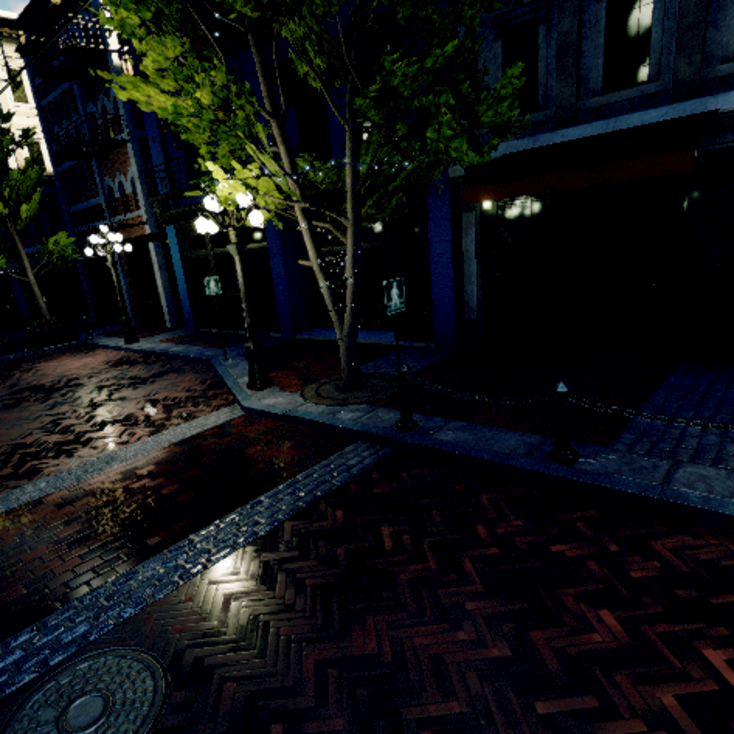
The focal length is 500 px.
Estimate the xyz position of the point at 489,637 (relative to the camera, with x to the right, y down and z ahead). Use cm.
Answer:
(82, 184, 333)

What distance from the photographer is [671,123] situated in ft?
24.6

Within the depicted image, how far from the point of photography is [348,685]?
9.89 feet

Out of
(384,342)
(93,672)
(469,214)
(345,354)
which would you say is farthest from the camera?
(384,342)

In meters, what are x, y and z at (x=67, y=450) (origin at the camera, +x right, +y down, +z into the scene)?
(-4.73, 1.33, 7.36)

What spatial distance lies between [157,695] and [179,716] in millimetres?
240

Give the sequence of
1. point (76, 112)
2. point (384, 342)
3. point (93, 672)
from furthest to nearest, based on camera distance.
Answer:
point (76, 112), point (384, 342), point (93, 672)

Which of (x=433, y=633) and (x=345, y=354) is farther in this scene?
(x=345, y=354)

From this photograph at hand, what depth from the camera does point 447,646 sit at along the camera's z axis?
327 centimetres

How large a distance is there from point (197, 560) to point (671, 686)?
362 centimetres

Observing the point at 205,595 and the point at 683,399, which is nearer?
the point at 205,595

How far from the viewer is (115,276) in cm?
1519

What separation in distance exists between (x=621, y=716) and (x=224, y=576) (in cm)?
299

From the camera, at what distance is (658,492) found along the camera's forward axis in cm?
468

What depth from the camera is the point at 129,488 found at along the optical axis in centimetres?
591

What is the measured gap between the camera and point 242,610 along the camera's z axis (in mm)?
3710

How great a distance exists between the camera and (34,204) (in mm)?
16030

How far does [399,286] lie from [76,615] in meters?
4.68

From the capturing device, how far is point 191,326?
55.4 feet

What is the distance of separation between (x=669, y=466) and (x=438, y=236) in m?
6.40

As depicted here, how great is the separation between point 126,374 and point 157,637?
32.5ft

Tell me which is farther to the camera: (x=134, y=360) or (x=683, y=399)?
(x=134, y=360)

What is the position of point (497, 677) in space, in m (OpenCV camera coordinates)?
(0.80, 1.93, 3.03)
